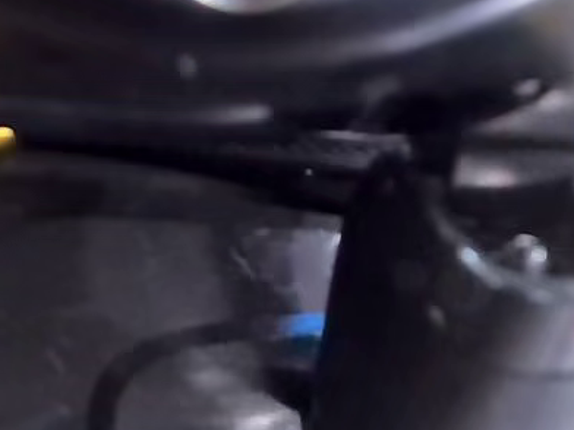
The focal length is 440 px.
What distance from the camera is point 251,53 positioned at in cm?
5.0

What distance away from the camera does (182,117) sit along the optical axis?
55mm

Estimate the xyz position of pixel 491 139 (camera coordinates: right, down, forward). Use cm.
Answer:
(2.4, -0.9, 5.5)

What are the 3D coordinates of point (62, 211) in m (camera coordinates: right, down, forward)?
(-0.038, -0.001, 0.071)

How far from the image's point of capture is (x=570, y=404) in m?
0.050

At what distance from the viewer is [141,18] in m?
0.047

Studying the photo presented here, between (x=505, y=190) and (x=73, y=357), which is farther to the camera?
(x=73, y=357)

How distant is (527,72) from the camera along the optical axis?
0.174 ft

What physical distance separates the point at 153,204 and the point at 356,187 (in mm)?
34

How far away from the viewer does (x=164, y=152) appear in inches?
2.62

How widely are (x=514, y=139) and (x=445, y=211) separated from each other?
1.2 centimetres

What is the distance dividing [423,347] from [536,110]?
0.031 meters

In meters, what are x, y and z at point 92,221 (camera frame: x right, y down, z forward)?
(-0.033, 0.001, 0.072)

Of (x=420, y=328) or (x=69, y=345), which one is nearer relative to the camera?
(x=420, y=328)

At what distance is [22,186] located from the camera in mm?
68

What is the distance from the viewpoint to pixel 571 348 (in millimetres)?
48

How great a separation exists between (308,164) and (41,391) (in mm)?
63

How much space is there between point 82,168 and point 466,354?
6.1cm

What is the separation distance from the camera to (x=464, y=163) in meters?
0.055

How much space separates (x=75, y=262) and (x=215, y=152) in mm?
32

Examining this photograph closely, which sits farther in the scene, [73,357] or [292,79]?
[73,357]
